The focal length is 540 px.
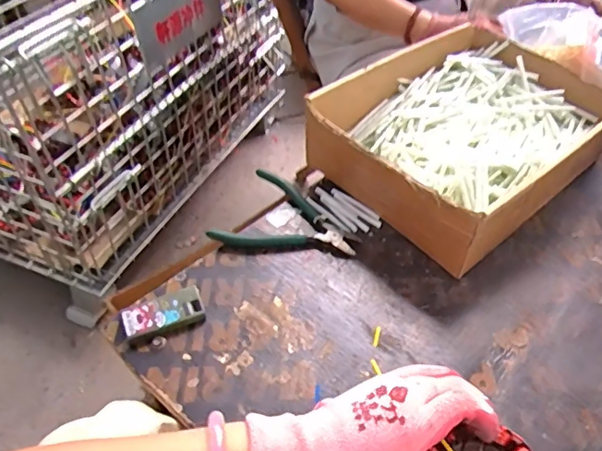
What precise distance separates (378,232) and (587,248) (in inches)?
9.07

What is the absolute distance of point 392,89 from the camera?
25.77 inches

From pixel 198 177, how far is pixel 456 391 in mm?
1018

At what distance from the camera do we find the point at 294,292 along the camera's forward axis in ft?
1.682

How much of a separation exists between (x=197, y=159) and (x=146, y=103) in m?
0.246

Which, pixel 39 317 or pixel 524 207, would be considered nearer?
pixel 524 207

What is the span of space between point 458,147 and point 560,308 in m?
0.205

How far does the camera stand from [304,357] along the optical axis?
469mm

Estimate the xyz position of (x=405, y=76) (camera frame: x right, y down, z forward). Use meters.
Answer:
(0.132, -0.187, 0.655)

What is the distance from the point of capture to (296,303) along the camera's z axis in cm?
50.5

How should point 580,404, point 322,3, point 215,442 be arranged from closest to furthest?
point 215,442 < point 580,404 < point 322,3

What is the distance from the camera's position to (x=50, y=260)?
1077 millimetres

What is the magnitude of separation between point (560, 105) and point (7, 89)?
2.400ft

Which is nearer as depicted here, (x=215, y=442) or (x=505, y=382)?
(x=215, y=442)

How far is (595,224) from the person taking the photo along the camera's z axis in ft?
1.911

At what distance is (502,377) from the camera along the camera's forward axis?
17.87 inches

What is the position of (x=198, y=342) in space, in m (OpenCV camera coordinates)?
(-0.087, 0.101, 0.478)

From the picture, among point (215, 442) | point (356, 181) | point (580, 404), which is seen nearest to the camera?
point (215, 442)

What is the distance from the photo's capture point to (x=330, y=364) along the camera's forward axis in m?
0.462

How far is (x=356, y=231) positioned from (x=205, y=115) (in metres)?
0.747

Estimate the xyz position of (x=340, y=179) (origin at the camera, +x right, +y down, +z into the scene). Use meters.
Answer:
(0.045, -0.052, 0.601)

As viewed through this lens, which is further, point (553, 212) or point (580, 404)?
point (553, 212)

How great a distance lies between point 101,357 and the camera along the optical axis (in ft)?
3.709
